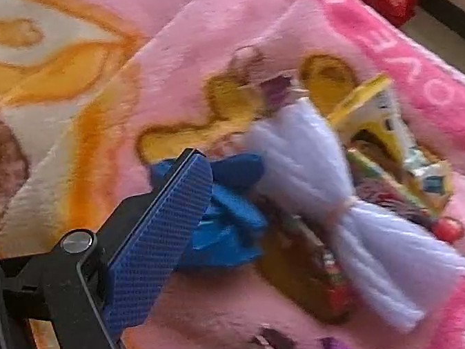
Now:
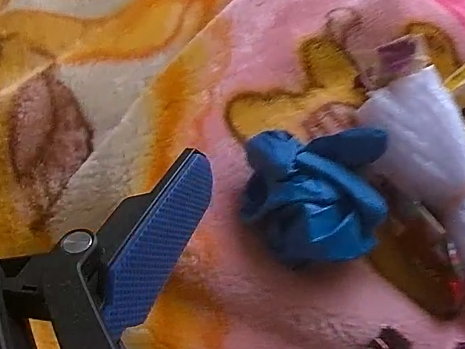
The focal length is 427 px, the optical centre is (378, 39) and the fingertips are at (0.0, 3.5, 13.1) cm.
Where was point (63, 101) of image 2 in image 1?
[5, 137]
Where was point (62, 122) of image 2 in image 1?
[4, 155]
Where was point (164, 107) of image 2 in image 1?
[82, 141]
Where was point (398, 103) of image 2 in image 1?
[276, 132]
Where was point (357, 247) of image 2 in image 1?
[237, 256]
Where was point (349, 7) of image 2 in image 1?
[253, 44]
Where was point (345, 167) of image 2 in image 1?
[228, 188]
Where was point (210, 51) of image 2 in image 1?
[120, 92]
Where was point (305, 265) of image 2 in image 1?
[197, 272]
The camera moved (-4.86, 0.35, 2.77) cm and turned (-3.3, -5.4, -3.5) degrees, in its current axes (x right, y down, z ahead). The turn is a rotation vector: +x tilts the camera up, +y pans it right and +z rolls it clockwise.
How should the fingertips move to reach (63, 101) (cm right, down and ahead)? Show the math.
Same point in image 1: (5, 137)
Lens distortion: too large to triangulate
Depth ≈ 16.5 cm
Right of the camera ≈ -15.4 cm
Down from the camera ≈ 3.0 cm
From the fingertips = (right, down, depth) - fingertips = (-15.4, 3.0, 16.5) - (0.0, 3.5, 13.1) = (-15.4, -0.5, 3.4) cm
Between the fingers? no
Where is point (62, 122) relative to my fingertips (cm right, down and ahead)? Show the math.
Same point in image 1: (4, 155)
Lens distortion: too large to triangulate
Depth ≈ 15.9 cm
Right of the camera ≈ -15.1 cm
Down from the camera ≈ 4.0 cm
From the fingertips = (right, down, depth) - fingertips = (-15.1, 4.0, 15.9) - (0.0, 3.5, 13.1) = (-15.1, 0.5, 2.8) cm
Between the fingers? no
